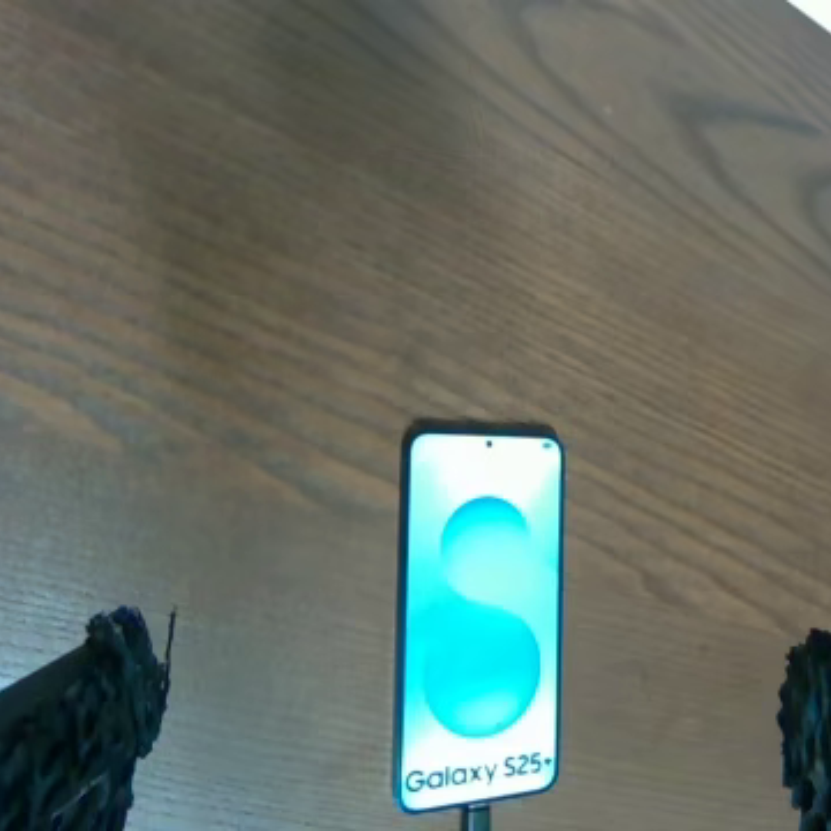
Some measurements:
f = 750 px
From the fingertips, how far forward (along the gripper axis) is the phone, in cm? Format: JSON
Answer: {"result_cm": 17.6}
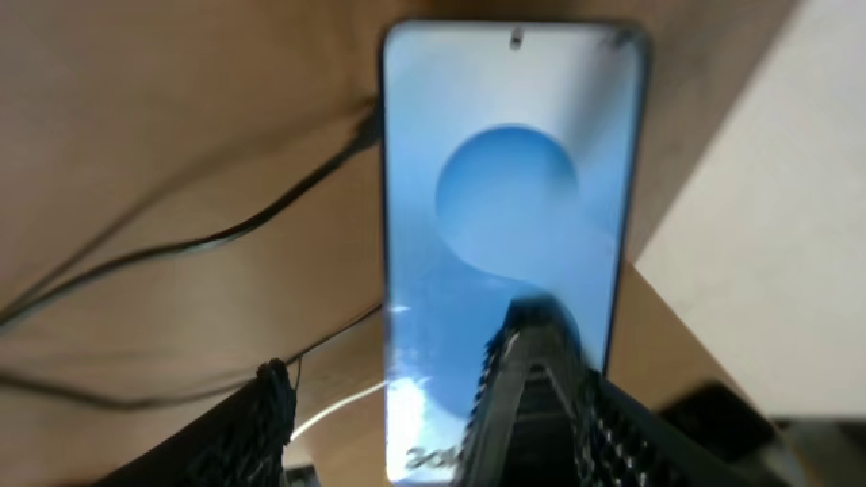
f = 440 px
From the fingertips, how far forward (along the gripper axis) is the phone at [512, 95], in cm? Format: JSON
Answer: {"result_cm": 5.3}
